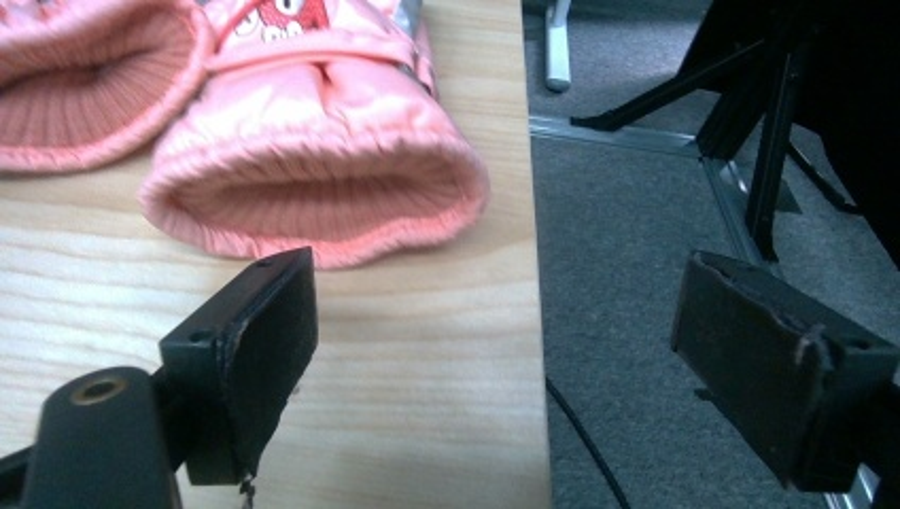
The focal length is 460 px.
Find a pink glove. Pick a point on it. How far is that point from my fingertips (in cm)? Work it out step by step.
Where the fingertips would meet: pixel (485, 280), depth ≈ 11.2 cm
Pink glove: pixel (313, 155), depth ≈ 11.9 cm
Forward = object depth - fingertip depth = 11.9 - 11.2 = 0.7 cm
Right of the fingertips ≈ -4.4 cm
Down from the fingertips ≈ -3.2 cm
Straight-line distance = sqrt(forward^2 + right^2 + down^2) = sqrt(0.7^2 + (-4.4)^2 + (-3.2)^2) = 5.5 cm
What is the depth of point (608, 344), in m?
0.838
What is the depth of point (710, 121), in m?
1.157
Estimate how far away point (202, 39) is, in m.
0.175
